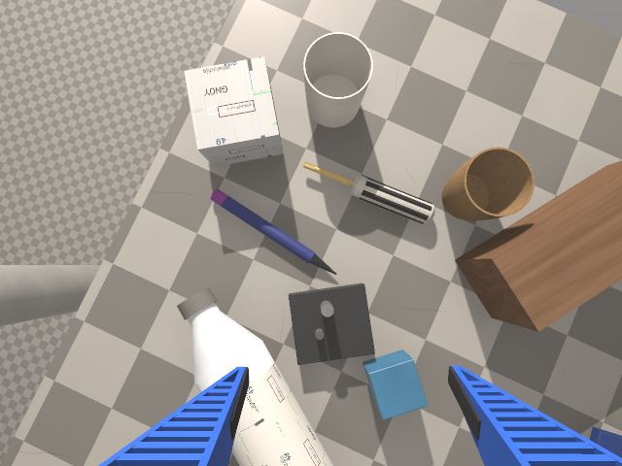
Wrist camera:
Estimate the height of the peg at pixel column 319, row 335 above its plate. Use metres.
0.014 metres
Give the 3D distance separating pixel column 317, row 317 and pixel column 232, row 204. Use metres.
0.127 metres
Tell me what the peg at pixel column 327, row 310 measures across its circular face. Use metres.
0.010 metres
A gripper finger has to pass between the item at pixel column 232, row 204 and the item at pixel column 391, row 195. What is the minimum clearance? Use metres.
0.059 metres
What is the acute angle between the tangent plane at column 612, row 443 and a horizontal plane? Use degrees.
0°
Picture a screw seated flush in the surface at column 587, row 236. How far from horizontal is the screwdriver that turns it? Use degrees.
90°
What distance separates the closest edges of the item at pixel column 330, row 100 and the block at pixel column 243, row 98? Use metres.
0.029 metres
